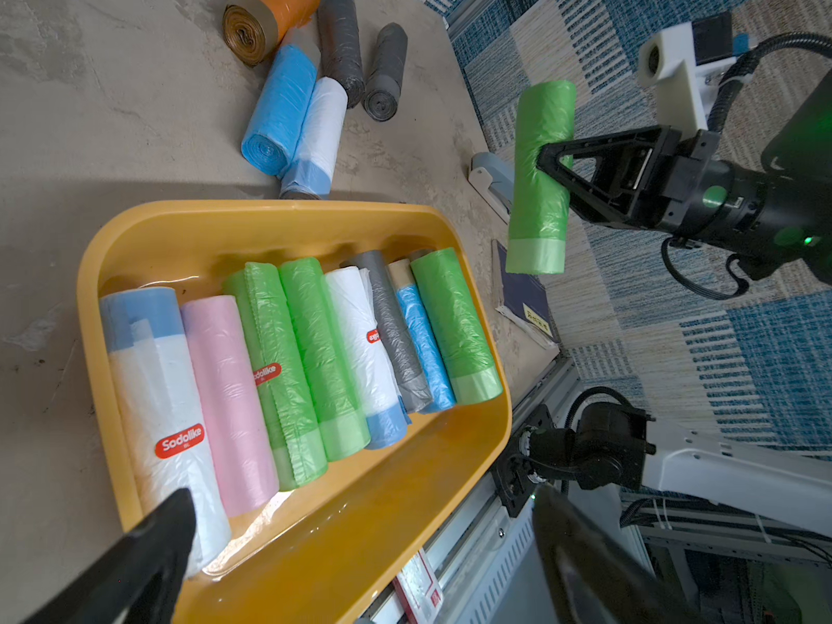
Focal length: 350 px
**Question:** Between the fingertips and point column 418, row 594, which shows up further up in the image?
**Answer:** The fingertips

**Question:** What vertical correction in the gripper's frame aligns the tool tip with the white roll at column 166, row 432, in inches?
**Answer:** 2.2 in down

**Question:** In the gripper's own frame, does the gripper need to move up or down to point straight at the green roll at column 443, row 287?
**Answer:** Down

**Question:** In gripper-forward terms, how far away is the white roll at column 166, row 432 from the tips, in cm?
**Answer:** Approximately 7.7 cm

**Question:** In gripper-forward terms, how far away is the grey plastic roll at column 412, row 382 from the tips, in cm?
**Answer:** Approximately 19.4 cm

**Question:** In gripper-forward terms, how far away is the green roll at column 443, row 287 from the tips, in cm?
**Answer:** Approximately 25.2 cm

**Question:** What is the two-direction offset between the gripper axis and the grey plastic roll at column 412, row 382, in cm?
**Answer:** 4.2 cm to the right / 11.9 cm down

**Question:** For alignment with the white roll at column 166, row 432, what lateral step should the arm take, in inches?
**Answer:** 4.3 in to the left

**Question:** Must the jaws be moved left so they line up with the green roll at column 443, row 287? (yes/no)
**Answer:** No

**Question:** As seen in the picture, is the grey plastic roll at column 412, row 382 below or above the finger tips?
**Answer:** Above

